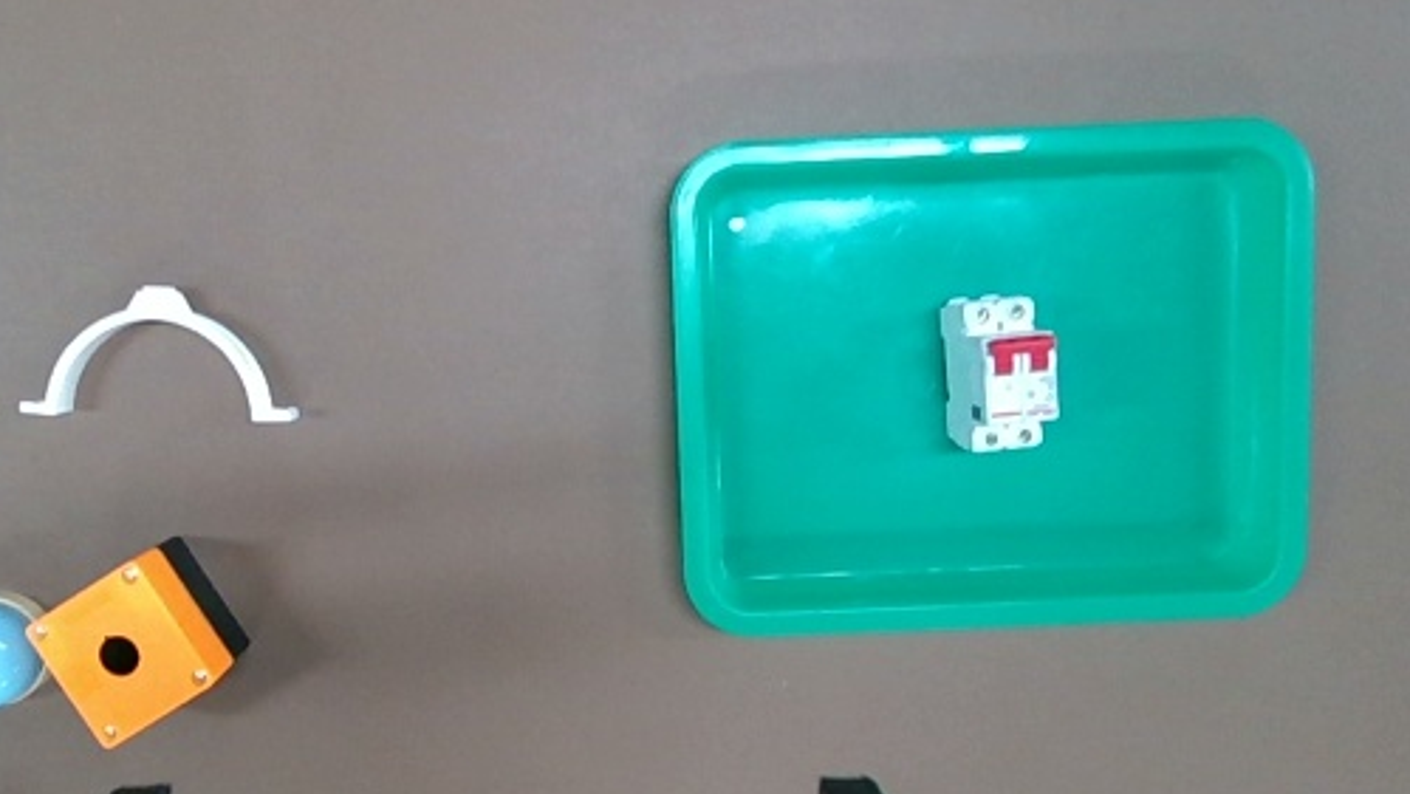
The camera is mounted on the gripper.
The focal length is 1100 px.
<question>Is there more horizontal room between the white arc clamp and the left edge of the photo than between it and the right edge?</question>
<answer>no</answer>
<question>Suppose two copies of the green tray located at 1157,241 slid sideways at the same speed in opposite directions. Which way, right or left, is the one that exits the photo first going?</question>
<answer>right</answer>
